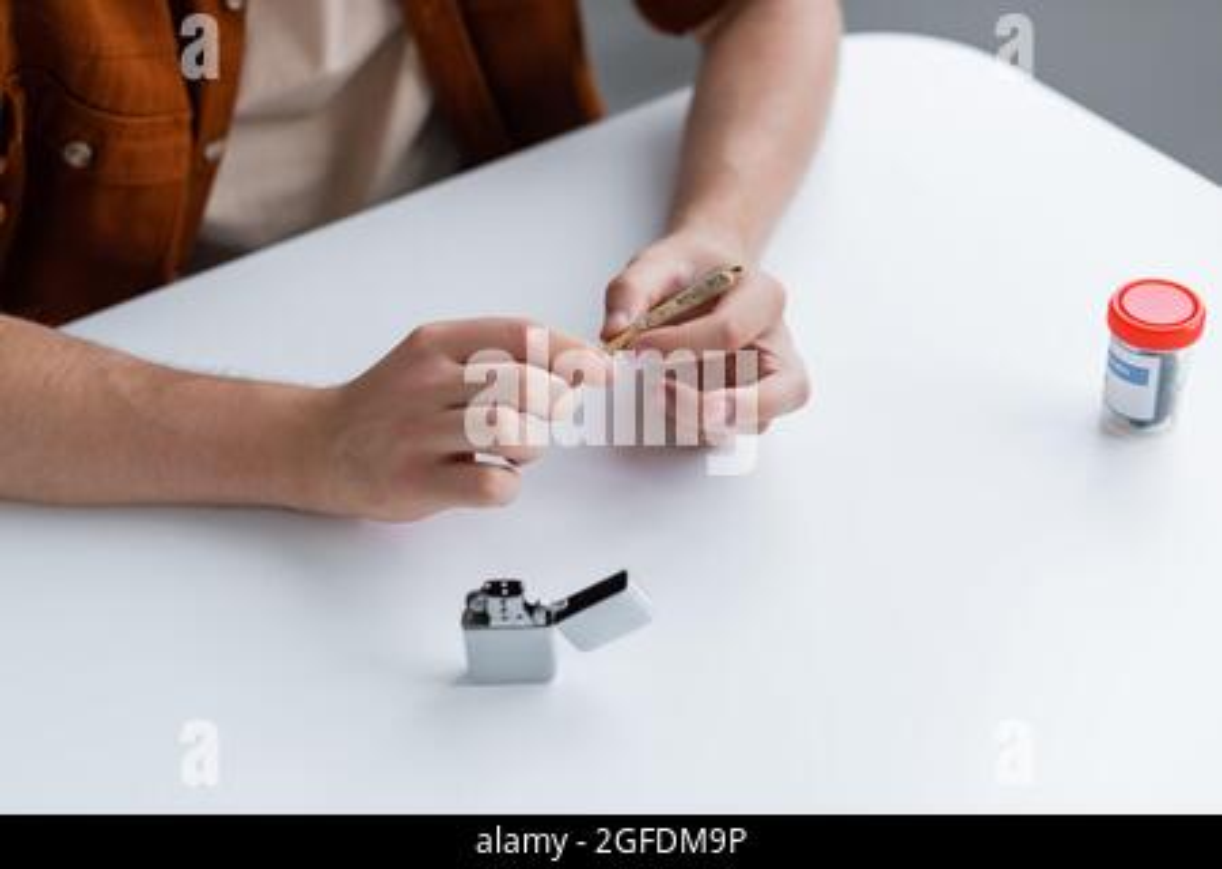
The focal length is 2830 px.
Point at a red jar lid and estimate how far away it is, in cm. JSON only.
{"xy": [1158, 316], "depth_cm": 124.1}
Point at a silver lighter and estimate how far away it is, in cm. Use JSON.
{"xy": [533, 625], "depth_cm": 114.7}
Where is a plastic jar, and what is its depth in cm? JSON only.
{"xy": [1150, 354], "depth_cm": 123.7}
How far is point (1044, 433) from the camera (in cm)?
126.5
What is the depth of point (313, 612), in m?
1.205
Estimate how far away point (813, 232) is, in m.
1.386
